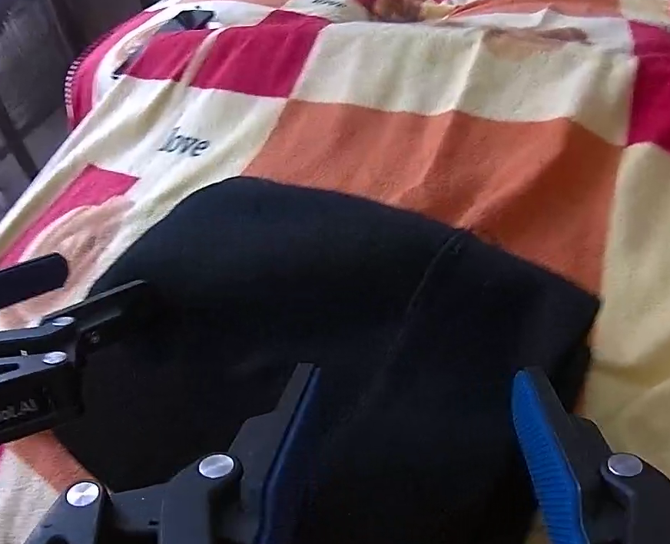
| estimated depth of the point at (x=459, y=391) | 13.6 centimeters |
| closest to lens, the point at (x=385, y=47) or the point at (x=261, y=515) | the point at (x=261, y=515) |
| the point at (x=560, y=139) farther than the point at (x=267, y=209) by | 4.0 centimeters |
